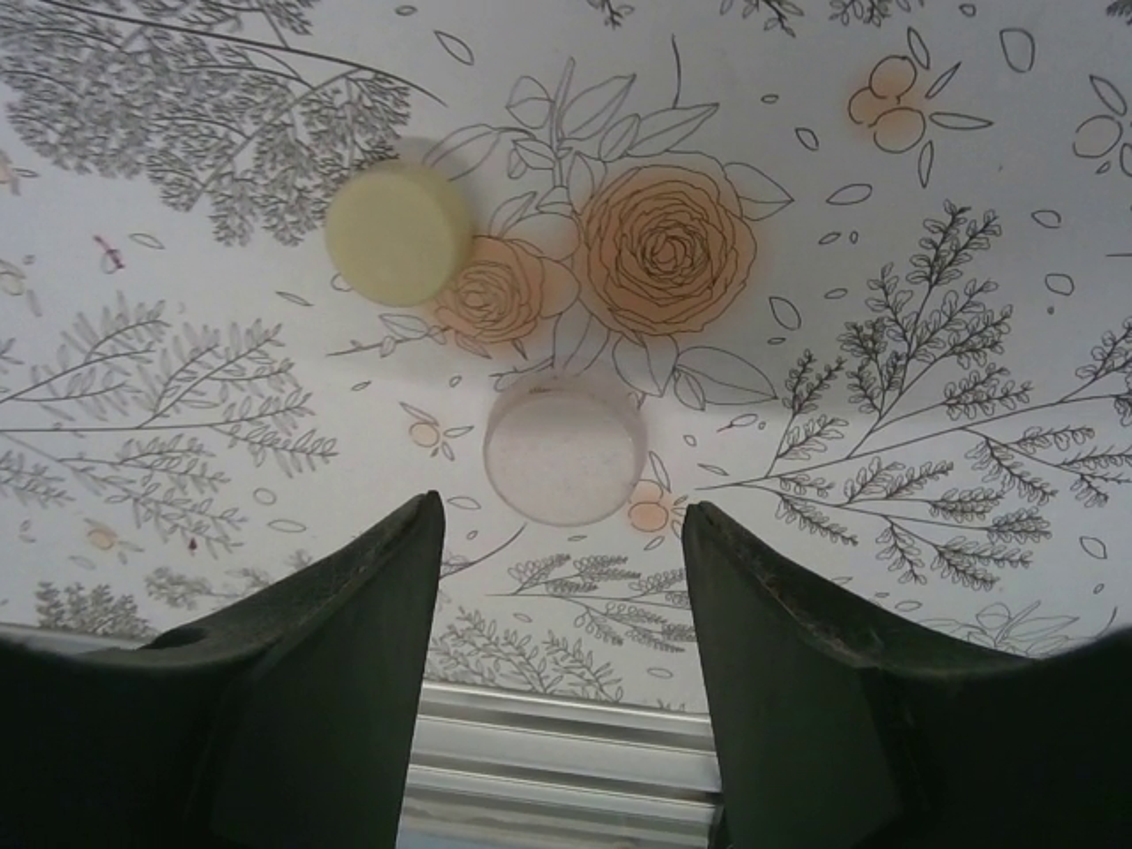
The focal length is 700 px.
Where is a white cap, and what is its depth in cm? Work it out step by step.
Position in the image: (563, 455)
Edges: (483, 451), (646, 451)
Span in the image = 646 - 483 = 163 px
Physical span ≈ 4.0 cm
Depth = focal length * physical span / span in the image = 700 * 4.0 / 163 = 17.2 cm
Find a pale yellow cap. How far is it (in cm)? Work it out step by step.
Position in the image: (398, 232)
Edges: (338, 190), (456, 273)
Span in the image = sqrt((456 - 338)^2 + (273 - 190)^2) = 144 px
Physical span ≈ 2.9 cm
Depth = focal length * physical span / span in the image = 700 * 2.9 / 144 = 14.1 cm
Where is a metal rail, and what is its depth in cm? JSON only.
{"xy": [566, 761], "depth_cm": 24.8}
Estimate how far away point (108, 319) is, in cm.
17.6
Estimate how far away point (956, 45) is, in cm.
12.8
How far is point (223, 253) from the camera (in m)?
0.16
